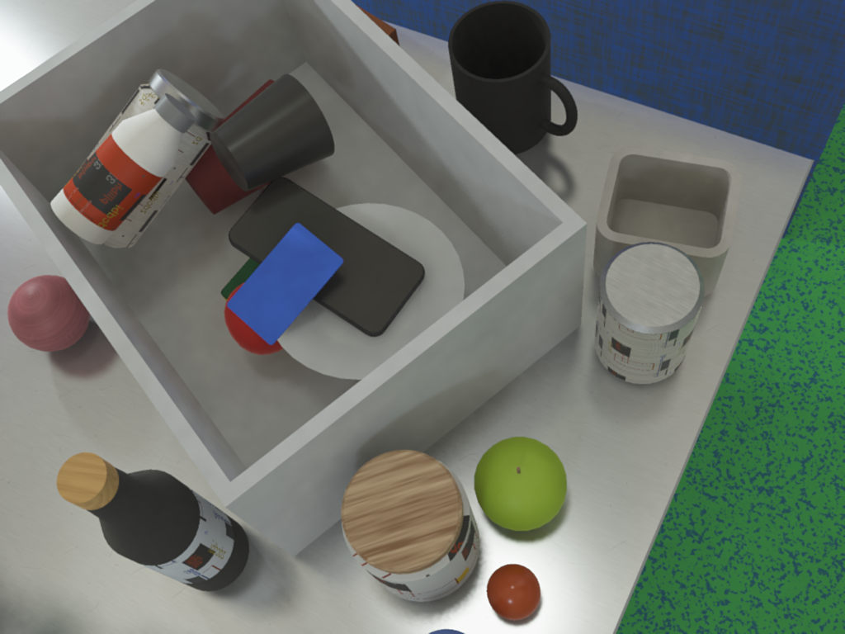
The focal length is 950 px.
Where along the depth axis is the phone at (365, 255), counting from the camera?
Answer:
Around 753 millimetres
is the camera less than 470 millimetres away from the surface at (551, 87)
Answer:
No
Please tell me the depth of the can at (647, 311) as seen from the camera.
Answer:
Around 675 millimetres
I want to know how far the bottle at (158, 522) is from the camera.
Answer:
Around 604 millimetres
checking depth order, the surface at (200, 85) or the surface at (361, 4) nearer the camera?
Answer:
The surface at (200, 85)
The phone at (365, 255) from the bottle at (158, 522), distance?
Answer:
Around 263 millimetres
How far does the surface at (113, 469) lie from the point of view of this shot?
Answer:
Around 559 millimetres
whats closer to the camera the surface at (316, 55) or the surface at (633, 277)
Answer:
The surface at (633, 277)
